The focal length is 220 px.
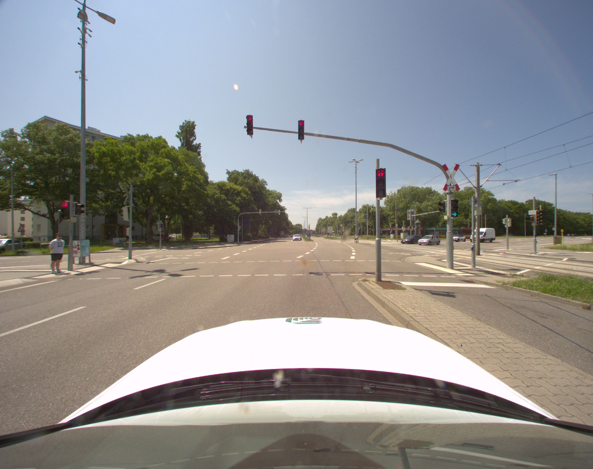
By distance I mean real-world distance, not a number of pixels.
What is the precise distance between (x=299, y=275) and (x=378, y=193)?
3.89 meters

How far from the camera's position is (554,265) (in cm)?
1152

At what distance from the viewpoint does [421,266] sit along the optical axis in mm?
10821

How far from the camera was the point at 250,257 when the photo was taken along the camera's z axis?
1473 cm

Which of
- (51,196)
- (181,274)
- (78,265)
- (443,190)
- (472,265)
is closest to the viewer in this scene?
(181,274)

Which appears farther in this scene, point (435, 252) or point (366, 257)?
point (435, 252)

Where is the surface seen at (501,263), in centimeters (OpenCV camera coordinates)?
(1118, 168, 1232)

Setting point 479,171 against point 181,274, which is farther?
point 479,171

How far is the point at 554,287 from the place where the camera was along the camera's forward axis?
5.65 m

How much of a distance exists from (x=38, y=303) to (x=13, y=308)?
368 mm

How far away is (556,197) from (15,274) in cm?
4599

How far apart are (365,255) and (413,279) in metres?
8.35

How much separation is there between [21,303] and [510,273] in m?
16.0

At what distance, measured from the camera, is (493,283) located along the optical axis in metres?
7.06

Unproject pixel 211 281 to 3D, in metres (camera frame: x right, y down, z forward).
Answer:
(-2.91, 1.55, 7.20)

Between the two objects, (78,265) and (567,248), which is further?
(567,248)

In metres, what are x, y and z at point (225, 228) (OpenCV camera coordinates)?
(-14.77, -0.85, 43.45)

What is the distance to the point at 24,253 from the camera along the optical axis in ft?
69.6

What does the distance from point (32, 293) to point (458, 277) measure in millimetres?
13612

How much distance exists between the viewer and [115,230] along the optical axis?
5121 cm

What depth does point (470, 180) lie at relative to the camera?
1747 cm

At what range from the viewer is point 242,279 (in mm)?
7636

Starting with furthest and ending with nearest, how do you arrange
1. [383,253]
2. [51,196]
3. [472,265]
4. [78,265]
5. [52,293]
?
[51,196], [383,253], [78,265], [472,265], [52,293]
